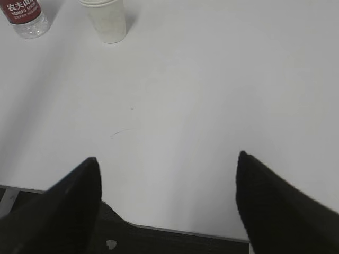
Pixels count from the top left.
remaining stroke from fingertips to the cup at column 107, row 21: 37.8 cm
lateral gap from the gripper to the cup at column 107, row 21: 9.7 cm to the left
